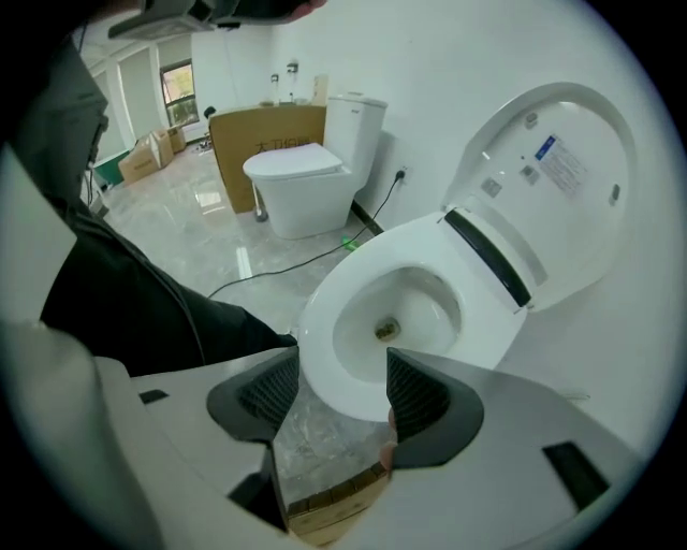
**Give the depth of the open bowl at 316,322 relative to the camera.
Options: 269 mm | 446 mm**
269 mm

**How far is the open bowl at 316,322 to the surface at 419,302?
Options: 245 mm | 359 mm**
359 mm

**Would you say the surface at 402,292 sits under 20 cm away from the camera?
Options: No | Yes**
No

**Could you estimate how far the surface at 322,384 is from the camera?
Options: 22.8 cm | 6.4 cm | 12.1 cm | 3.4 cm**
22.8 cm

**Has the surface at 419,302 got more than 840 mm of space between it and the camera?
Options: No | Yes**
No

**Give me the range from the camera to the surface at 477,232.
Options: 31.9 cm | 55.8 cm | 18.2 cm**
31.9 cm

